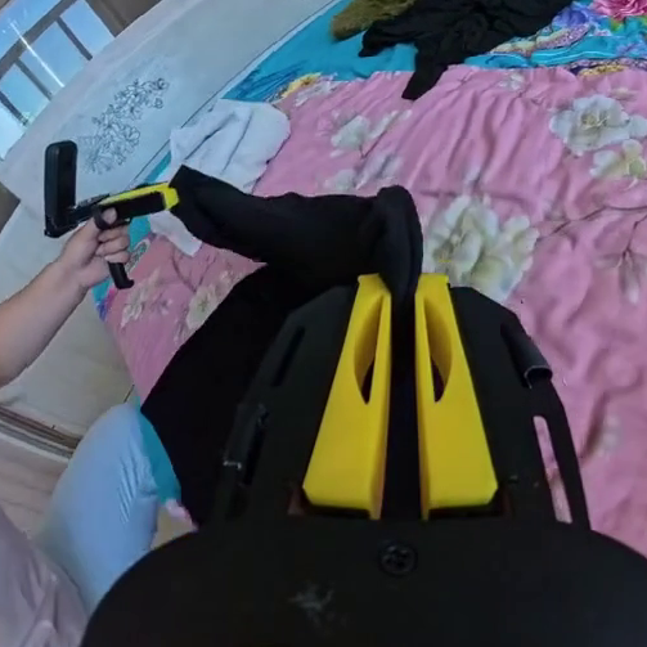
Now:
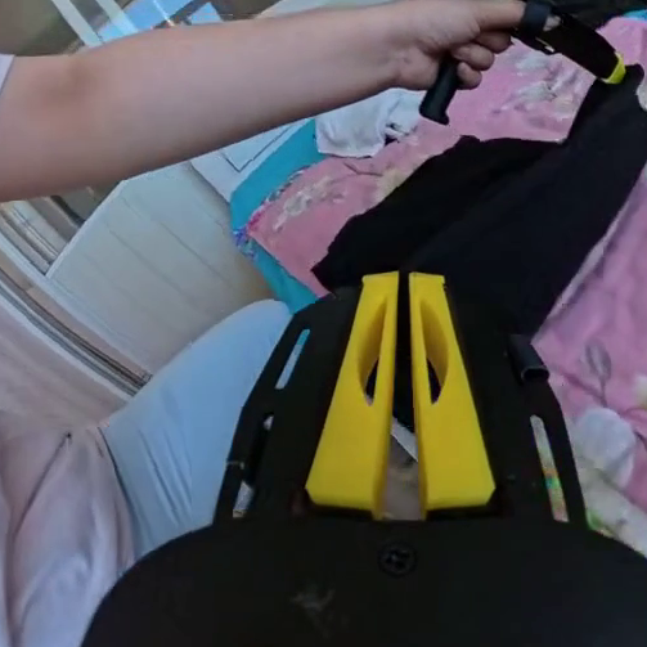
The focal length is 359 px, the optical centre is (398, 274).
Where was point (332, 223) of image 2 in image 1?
[160, 336]
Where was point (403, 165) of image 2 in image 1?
[211, 284]
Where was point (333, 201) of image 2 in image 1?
[161, 310]
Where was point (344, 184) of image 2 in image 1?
[168, 290]
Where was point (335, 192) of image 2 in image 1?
[162, 298]
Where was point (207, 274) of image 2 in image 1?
[89, 323]
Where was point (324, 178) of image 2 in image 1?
[155, 272]
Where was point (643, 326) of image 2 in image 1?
hidden
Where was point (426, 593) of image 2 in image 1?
on the gripper
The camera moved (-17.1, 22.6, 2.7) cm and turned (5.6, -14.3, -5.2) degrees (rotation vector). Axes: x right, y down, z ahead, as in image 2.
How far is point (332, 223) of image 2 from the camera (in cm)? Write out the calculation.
In image 1: (160, 336)
Lens distortion: too large to triangulate
Depth by eye ≈ 58.2 cm
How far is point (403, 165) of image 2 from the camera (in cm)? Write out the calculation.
In image 1: (211, 284)
Lens distortion: too large to triangulate
Depth by eye ≈ 56.6 cm
